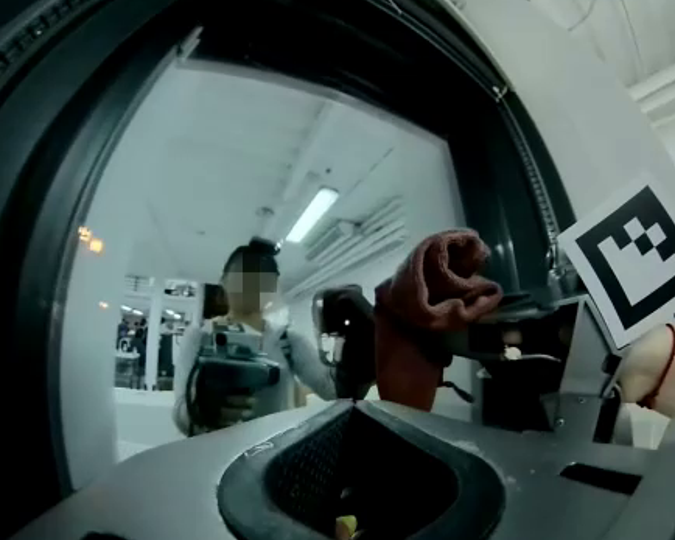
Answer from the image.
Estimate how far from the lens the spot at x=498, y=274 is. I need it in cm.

About 41.4 centimeters.

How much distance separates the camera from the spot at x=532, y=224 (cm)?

Roughly 36.0 centimeters from the viewpoint.

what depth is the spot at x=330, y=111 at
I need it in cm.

Looks like 147.9 centimeters.

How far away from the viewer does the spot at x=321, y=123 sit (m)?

1.599 meters or so.

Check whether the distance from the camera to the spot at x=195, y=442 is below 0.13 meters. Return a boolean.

True

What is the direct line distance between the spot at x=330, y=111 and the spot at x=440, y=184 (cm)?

The distance is about 127.3 centimeters.

